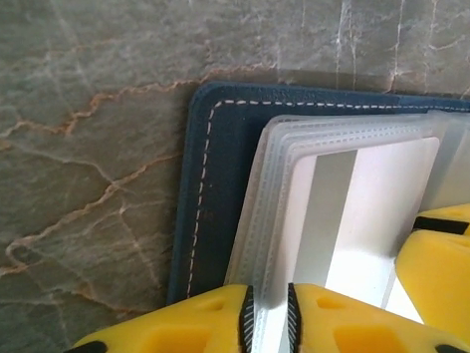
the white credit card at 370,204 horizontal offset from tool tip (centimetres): 2.7 right
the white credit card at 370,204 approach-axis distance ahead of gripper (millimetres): 21
